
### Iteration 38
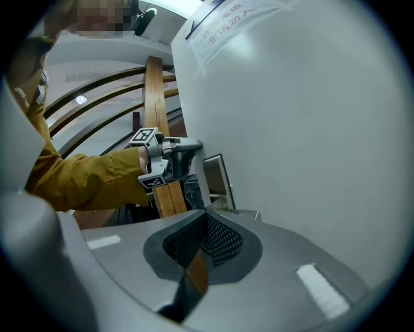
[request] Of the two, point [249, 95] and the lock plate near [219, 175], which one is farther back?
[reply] The lock plate near [219, 175], it's more distant.
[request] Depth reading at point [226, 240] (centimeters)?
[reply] It's 7.1 cm away.
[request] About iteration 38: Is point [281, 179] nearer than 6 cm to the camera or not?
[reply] no

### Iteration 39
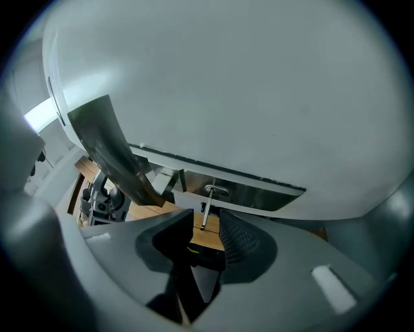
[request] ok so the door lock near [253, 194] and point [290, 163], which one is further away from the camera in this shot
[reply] The door lock near [253, 194] is deeper.
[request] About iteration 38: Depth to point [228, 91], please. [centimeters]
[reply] It's roughly 18.9 cm from the lens.
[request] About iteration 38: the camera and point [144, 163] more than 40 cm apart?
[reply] no
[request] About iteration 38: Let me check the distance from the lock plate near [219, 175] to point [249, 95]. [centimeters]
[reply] Straight line: 18.5 cm.
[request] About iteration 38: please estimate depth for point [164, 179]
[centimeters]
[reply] The camera is 21.3 cm from point [164, 179].
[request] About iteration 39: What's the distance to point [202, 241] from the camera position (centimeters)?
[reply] It's 37.3 cm away.
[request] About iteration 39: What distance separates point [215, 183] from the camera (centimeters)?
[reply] I'd say 12.5 cm.
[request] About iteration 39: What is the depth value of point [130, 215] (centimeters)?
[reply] I'd estimate 42.9 cm.
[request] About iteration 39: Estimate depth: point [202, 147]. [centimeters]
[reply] Looks like 10.1 cm.
